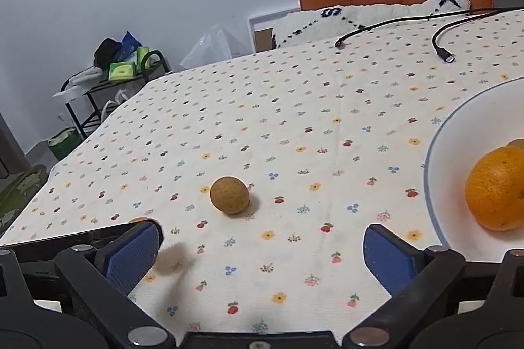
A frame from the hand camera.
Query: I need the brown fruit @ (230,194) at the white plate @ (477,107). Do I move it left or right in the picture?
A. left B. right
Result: B.
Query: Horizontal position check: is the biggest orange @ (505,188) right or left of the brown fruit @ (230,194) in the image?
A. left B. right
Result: B.
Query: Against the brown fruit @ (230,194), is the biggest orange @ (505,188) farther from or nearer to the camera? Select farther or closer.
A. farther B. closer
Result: B.
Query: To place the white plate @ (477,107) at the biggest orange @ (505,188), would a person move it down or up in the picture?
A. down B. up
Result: A.
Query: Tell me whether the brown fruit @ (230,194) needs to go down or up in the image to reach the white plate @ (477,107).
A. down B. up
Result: B.
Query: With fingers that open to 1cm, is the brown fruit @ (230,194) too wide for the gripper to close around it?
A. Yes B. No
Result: A.
